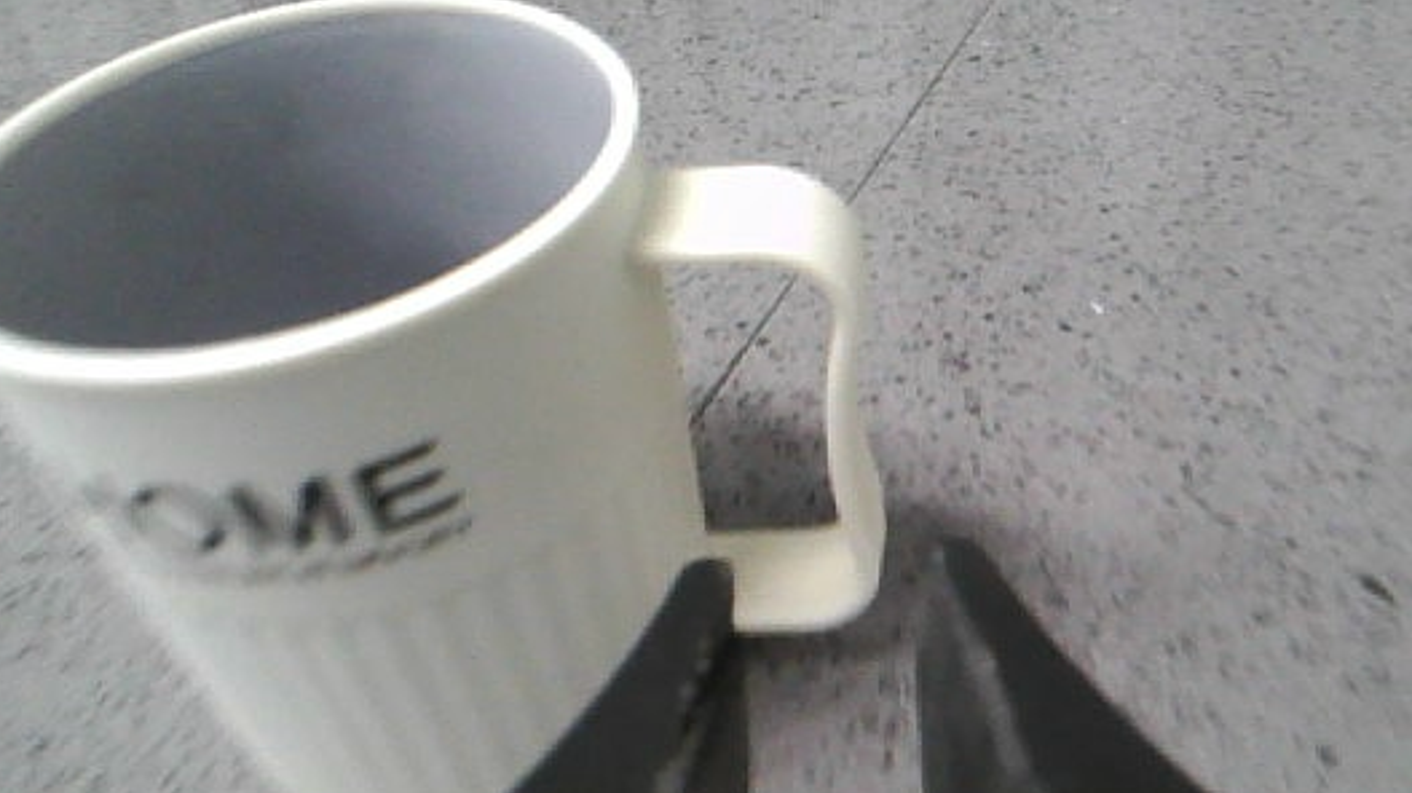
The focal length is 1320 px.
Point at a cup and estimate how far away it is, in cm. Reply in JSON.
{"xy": [312, 296], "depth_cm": 18.8}
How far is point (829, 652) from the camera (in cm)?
20.8
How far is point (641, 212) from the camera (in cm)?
14.8
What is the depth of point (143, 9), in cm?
41.7
